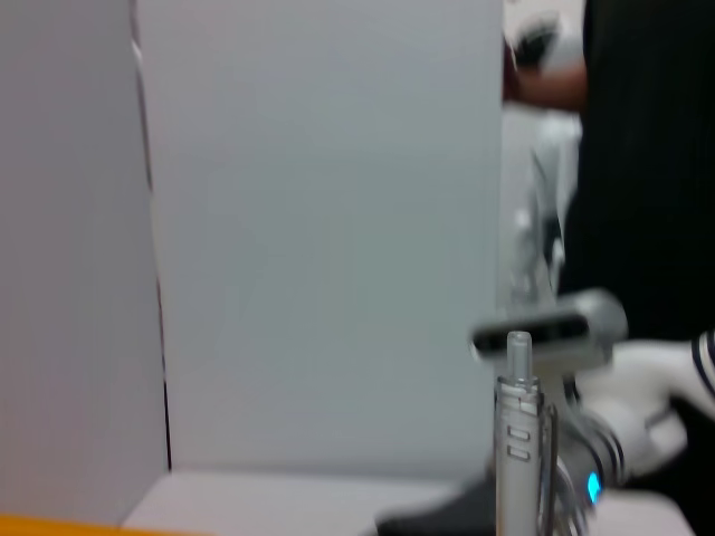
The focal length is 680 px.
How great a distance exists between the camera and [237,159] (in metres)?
0.77

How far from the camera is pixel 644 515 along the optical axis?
2.122 feet

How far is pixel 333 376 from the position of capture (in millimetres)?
853

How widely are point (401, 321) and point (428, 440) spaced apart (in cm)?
14.5

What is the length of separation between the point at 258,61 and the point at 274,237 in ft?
0.64

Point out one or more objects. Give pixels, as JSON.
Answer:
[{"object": "pen", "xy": [520, 448]}]

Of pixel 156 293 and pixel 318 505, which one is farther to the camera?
pixel 156 293

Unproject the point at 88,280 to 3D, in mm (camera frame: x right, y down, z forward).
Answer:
(-269, 10, 706)

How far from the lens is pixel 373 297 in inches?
32.26

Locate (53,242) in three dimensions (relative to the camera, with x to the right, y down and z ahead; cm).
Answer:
(-27.7, -2.6, 64.0)

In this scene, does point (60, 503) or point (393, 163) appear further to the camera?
point (393, 163)

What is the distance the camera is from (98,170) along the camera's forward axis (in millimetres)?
734

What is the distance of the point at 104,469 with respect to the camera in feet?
2.40

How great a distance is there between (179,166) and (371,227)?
229mm

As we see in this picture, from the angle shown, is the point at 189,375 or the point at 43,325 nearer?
the point at 43,325

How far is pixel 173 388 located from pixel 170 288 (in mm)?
133

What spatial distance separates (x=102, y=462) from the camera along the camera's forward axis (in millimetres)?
727

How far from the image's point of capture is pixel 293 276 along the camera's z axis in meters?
0.81
